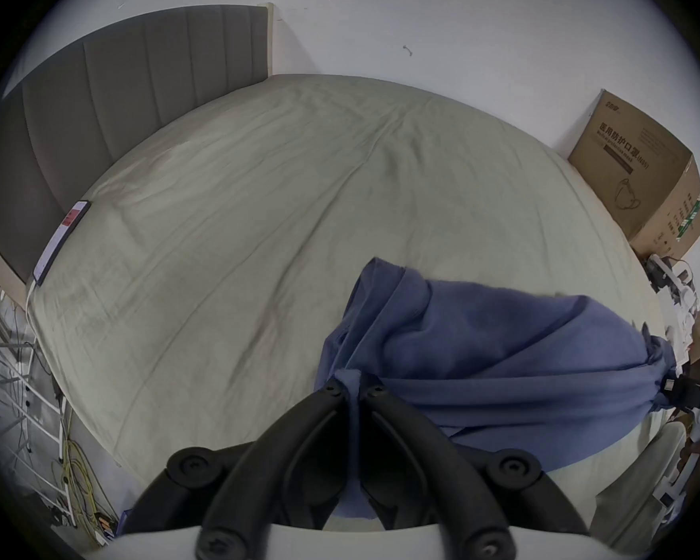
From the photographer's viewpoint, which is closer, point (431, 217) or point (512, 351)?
point (512, 351)

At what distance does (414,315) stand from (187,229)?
0.208m

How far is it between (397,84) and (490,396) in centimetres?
104.5

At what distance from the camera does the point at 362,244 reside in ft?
0.585

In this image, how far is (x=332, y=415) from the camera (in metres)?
0.076

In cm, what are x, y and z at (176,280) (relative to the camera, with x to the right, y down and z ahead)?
(-13.6, 0.1, 14.4)

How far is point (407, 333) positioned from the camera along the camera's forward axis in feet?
0.461

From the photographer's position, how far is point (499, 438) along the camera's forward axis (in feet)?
0.337

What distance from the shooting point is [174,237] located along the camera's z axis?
167 millimetres

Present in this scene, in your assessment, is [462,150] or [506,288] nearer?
[506,288]

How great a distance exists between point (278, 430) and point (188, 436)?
0.292 feet

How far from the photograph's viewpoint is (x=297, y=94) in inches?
17.38

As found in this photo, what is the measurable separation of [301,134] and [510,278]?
32.6 cm

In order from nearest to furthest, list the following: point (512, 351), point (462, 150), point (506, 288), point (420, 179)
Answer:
point (512, 351) → point (506, 288) → point (420, 179) → point (462, 150)

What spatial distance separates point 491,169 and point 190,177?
0.447 meters

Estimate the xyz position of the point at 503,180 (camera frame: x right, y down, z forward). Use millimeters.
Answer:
(245, -160, 285)

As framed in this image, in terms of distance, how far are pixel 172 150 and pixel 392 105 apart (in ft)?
1.585

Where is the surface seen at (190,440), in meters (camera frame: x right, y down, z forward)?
(-0.095, 0.095, 0.089)

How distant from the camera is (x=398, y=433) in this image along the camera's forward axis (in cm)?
6.3

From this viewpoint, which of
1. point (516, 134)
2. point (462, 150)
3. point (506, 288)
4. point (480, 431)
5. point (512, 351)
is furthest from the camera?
point (516, 134)

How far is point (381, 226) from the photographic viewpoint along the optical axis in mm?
192

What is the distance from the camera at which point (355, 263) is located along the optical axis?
0.548 feet

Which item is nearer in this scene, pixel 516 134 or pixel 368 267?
pixel 368 267
